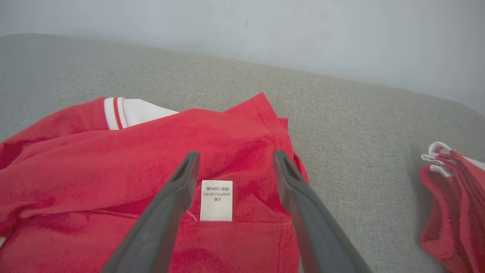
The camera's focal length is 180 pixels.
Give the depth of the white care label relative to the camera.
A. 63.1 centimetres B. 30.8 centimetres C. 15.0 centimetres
C
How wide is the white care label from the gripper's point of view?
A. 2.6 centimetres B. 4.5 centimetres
A
